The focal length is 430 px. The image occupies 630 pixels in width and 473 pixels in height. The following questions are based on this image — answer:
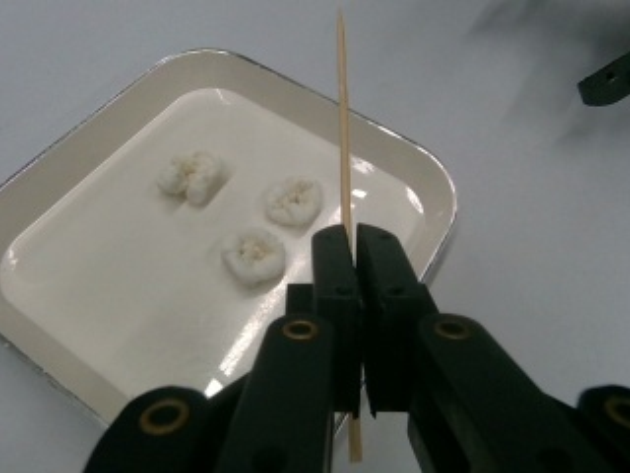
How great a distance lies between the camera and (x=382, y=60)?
0.776ft

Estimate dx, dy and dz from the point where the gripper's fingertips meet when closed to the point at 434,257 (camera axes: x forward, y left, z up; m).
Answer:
(0.044, -0.036, 0.000)

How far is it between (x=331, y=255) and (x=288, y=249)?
8.3 centimetres

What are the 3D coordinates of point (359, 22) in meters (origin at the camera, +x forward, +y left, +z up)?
(0.251, -0.026, 0.126)

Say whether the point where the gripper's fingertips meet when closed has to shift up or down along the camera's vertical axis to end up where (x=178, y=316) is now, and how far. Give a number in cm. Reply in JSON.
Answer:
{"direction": "down", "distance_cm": 2.2}

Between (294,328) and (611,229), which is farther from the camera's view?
(611,229)

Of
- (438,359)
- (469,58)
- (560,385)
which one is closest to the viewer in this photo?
(438,359)

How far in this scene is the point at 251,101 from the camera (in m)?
0.210

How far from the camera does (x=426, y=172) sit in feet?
0.601

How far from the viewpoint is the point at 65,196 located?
17.7 cm

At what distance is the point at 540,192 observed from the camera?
0.199 m

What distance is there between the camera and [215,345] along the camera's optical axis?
0.500ft

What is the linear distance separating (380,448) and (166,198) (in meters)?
0.127

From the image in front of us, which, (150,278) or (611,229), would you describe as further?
(611,229)

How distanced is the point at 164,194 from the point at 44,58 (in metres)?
0.113

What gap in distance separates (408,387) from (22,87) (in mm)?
230

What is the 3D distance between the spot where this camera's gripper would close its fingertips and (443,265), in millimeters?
79

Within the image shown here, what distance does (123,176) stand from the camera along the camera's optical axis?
0.603 ft

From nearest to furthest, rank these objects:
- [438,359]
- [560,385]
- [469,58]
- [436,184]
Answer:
[438,359] → [560,385] → [436,184] → [469,58]

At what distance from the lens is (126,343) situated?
15.0cm

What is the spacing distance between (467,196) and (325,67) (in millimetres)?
102

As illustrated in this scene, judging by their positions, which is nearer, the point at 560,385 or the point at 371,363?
the point at 371,363

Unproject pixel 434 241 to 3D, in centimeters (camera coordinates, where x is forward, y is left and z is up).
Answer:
(16.6, -4.6, -0.2)

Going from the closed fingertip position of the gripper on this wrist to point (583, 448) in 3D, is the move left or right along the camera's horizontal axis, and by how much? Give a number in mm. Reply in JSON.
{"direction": "right", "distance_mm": 23}

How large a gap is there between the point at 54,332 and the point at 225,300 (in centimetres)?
6.1

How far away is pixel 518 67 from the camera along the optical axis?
241 mm

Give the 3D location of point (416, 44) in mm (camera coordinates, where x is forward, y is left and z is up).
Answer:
(245, -58, 110)
